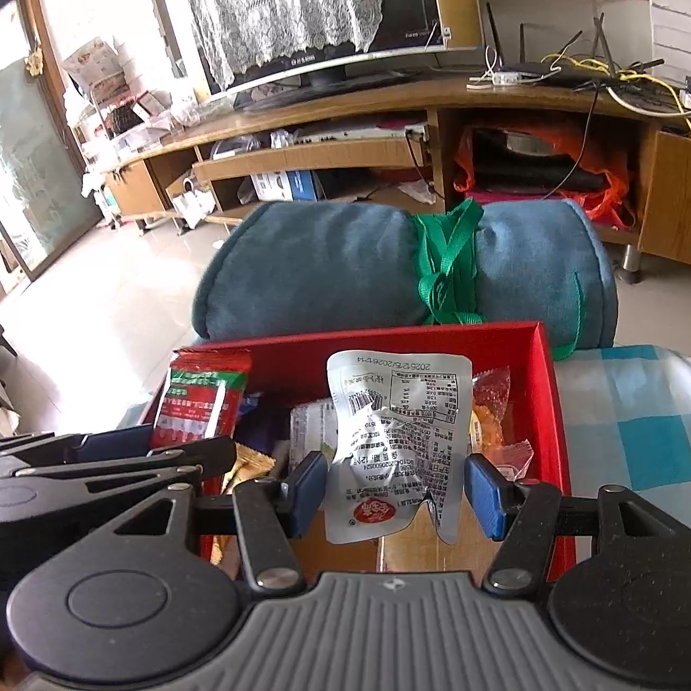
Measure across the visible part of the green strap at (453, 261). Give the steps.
Physical span ~ 5.0 cm
Edges: (415, 263), (476, 261)
Span in the image = sqrt((476 - 415)**2 + (263 - 261)**2) = 61 px
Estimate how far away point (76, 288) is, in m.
1.36
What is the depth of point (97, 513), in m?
0.08
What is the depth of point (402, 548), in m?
0.16
